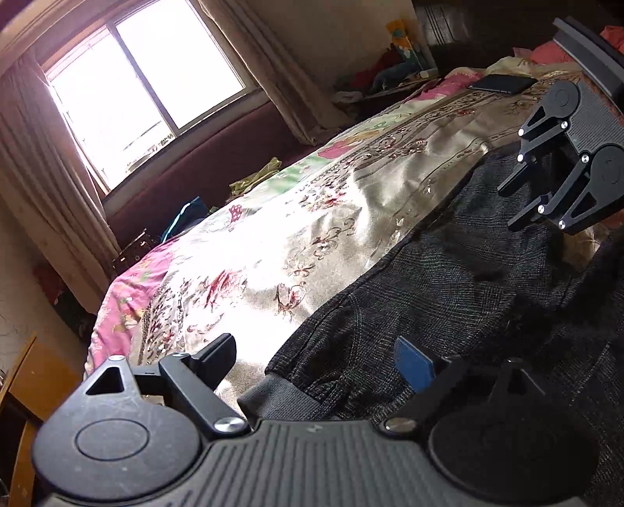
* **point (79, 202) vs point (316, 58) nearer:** Point (79, 202)
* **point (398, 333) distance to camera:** 0.8 ft
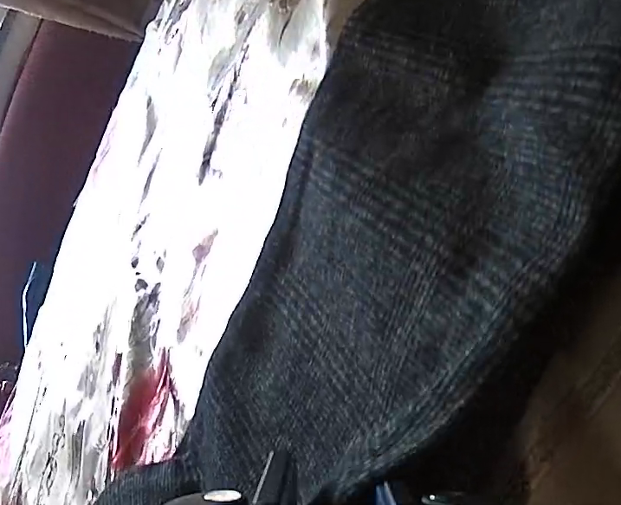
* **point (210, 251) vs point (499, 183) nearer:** Point (499, 183)
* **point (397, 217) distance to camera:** 0.6 ft
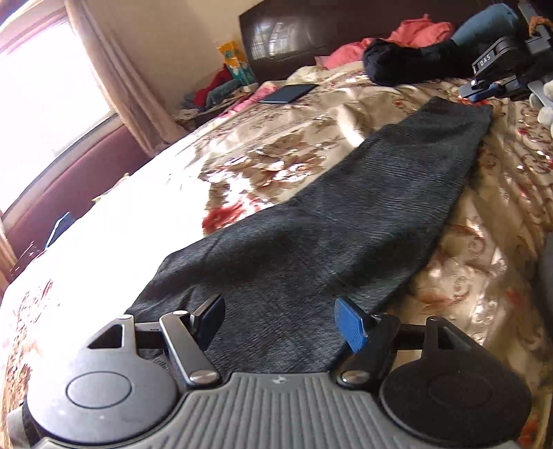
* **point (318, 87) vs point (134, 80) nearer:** Point (318, 87)
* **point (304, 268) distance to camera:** 0.7 ft
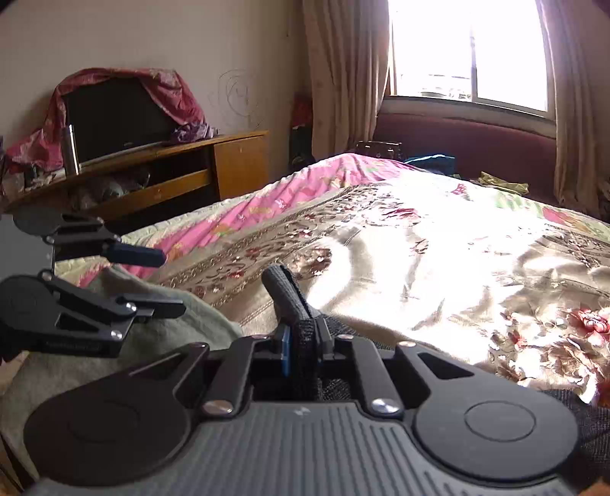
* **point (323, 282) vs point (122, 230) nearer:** Point (323, 282)
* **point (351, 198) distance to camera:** 2.4 ft
